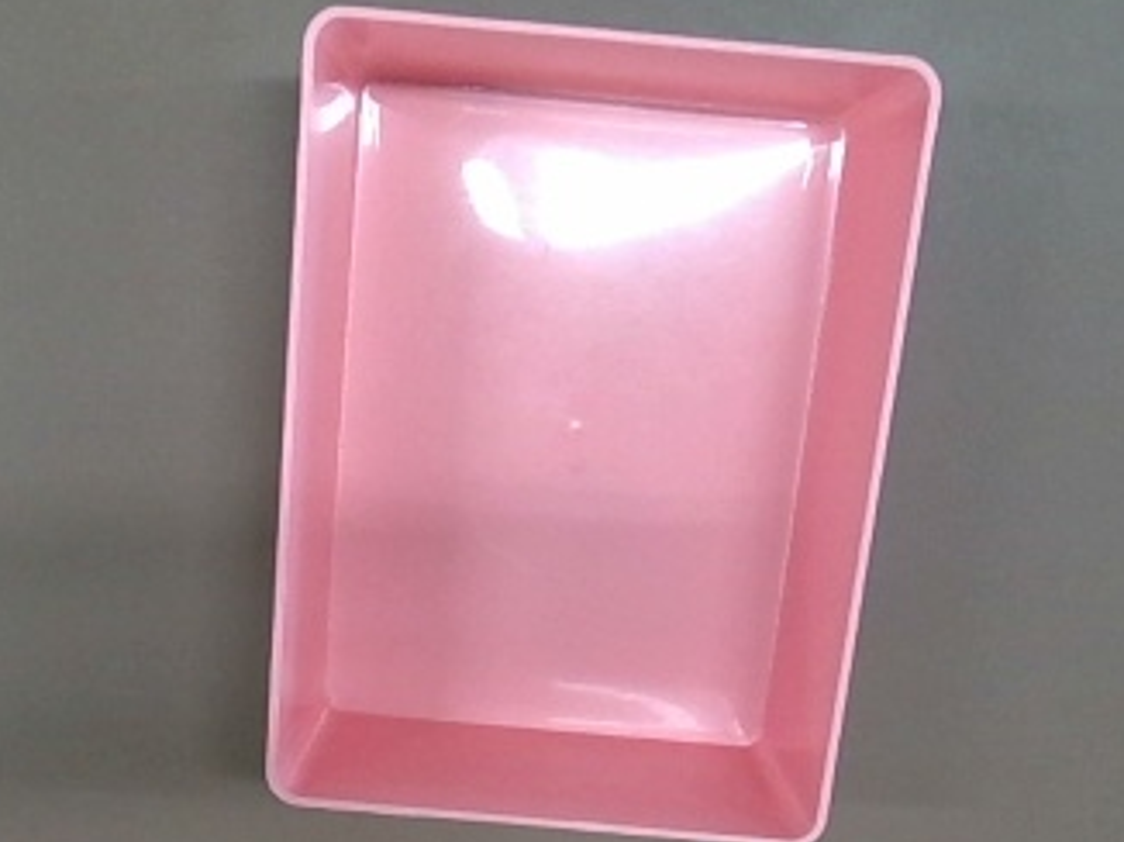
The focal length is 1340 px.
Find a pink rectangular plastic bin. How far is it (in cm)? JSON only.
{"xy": [601, 267], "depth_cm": 61.2}
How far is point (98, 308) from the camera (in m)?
0.622
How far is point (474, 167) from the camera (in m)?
0.602
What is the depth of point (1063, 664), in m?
0.654
